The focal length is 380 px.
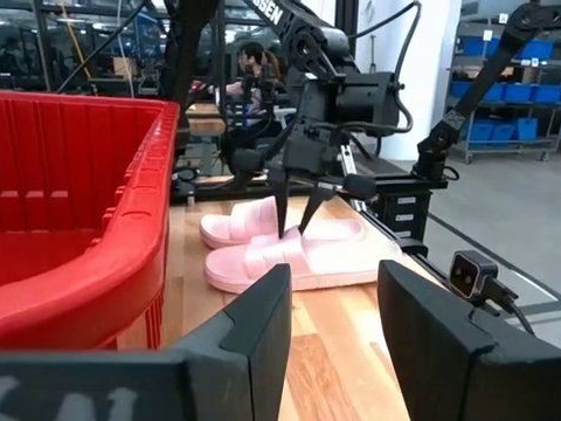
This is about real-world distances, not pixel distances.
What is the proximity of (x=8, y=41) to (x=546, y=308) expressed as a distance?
15.986ft

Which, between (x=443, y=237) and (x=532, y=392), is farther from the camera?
(x=443, y=237)

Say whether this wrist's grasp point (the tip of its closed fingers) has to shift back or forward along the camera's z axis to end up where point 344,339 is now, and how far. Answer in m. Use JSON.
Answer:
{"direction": "forward", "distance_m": 0.281}

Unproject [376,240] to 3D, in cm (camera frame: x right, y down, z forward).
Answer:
(16.0, 4.9, 61.7)

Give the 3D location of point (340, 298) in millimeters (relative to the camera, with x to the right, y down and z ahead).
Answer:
(75, 109, 462)

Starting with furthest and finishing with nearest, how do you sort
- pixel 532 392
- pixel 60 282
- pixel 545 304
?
1. pixel 545 304
2. pixel 60 282
3. pixel 532 392

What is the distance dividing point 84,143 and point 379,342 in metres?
0.499

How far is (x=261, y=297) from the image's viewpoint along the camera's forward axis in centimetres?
8.0

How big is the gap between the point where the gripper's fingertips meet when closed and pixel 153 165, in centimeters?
14.2

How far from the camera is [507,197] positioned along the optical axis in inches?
156.78

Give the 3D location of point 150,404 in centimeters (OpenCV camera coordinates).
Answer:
(-1.2, 1.8, 3.6)

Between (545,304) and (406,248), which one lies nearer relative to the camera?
(406,248)

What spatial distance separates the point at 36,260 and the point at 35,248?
38 millimetres

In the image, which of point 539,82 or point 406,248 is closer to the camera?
point 406,248

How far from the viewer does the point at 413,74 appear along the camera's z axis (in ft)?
14.140

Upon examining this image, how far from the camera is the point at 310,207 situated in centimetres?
50.5

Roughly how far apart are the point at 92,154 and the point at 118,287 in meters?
0.555

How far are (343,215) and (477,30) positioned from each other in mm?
5226

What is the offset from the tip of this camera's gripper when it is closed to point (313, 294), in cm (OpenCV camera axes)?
(2.5, 8.4, 36.2)

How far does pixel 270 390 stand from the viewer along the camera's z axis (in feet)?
0.234

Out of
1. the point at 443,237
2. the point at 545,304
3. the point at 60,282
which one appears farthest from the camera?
the point at 443,237

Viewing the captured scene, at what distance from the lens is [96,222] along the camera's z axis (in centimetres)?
62.3

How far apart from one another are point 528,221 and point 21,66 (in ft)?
16.373

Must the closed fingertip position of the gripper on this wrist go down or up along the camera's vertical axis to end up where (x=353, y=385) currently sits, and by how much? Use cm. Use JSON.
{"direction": "down", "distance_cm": 13.6}

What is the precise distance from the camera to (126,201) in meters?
0.153

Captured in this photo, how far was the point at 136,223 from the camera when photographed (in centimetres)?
13.2

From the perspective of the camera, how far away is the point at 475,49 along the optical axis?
4.687 metres
